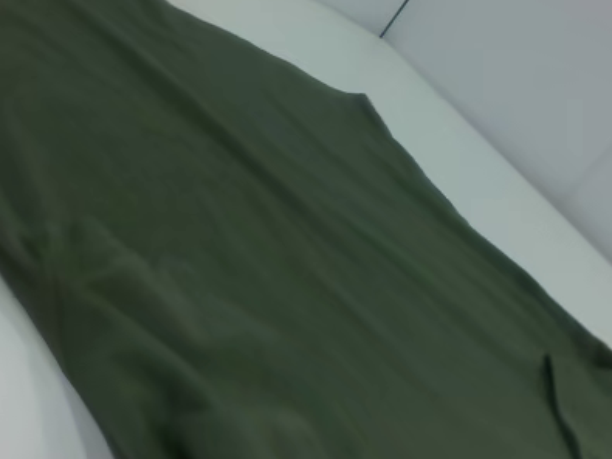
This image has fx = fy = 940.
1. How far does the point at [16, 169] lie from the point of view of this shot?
38.0 cm
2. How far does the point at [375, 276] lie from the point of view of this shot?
54.7 cm
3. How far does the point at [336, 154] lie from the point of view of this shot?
70.8 cm
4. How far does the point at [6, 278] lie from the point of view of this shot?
31.6 cm
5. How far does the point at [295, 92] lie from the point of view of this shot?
78.4 cm
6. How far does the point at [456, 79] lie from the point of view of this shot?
129.1 cm
